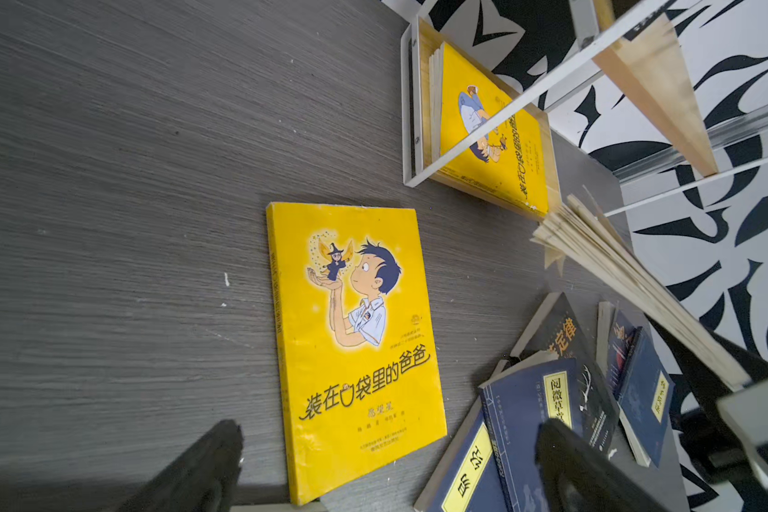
best vertical move in the frame to get closer to the yellow label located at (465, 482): down
The translation of the navy book located at (529, 394) that puts it where the yellow label located at (465, 482) is, in camera coordinates, is 90 mm left, 58 mm down and 58 mm back.
In the image, the sideways direction away from the yellow cartoon book located at (361, 394) for the gripper is right.
The vertical direction in the picture that takes the yellow label to the yellow cartoon book located at (361, 394) is up.
